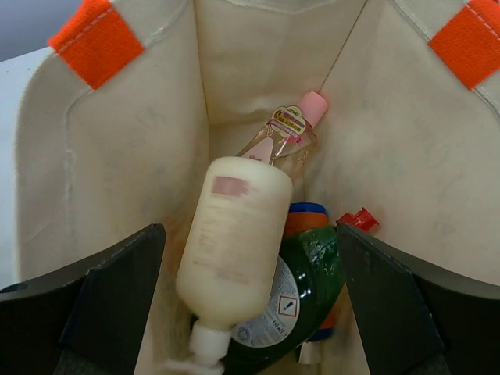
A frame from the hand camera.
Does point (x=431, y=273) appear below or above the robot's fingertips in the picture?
Below.
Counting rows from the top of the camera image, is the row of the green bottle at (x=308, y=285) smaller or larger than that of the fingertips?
Larger.
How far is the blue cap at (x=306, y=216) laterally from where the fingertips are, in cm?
5.9 centimetres right.
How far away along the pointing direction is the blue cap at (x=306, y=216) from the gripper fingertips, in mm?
108 millimetres.
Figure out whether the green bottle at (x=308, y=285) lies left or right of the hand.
Right.
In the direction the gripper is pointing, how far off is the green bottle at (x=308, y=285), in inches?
0.7 inches.
